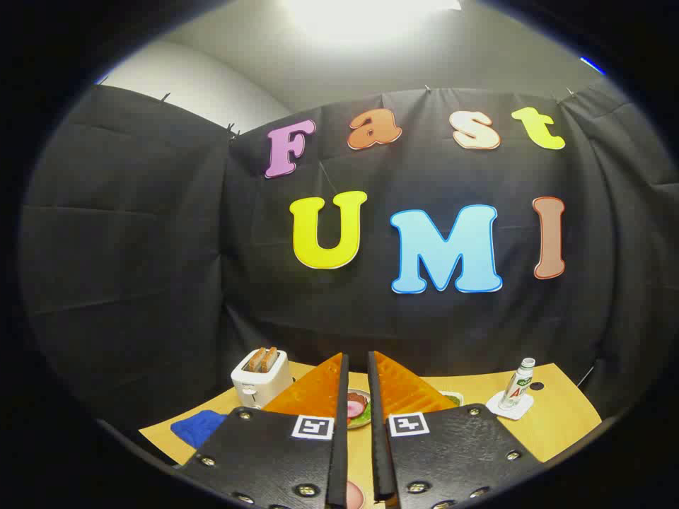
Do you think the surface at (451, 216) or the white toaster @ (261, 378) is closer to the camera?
white toaster @ (261, 378)
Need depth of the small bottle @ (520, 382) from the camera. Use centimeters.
35.4
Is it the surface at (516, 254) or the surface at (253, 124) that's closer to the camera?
surface at (516, 254)
